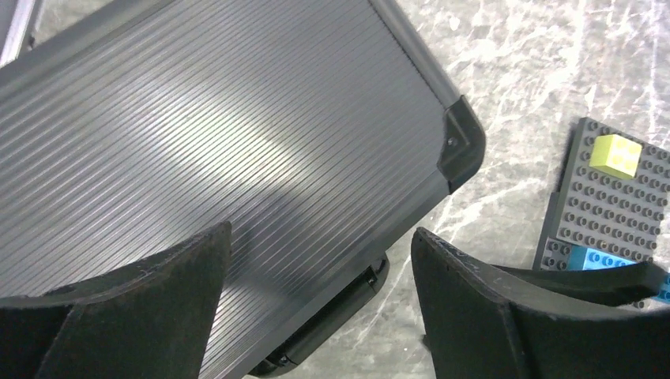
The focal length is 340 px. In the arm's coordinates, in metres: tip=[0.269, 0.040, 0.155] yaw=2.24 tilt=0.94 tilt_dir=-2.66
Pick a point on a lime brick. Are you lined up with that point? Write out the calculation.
Lime brick: at (615, 155)
Where the gripper would land if lowered straight down: (302, 224)
Error right in the picture ~ 0.310 m
Error up in the picture ~ 0.060 m
Picture right, in the arm's axes = (cos(yaw), sin(yaw)) = (cos(2.24), sin(2.24)) = (-0.620, 0.784)
Picture up, in the arm's axes = (-sin(yaw), cos(yaw)) = (-0.784, -0.620)
Move = error right * picture right + error up * picture up = 0.310 * (-0.620, 0.784) + 0.060 * (-0.784, -0.620) = (-0.239, 0.206) m
Target = tip + move = (0.269, 0.040) + (-0.239, 0.206) = (0.030, 0.246) m
Distance to move = sqrt((-0.239)**2 + 0.206**2) = 0.316 m
Lined up (within 0.02 m)? 0.316 >= 0.02, so no
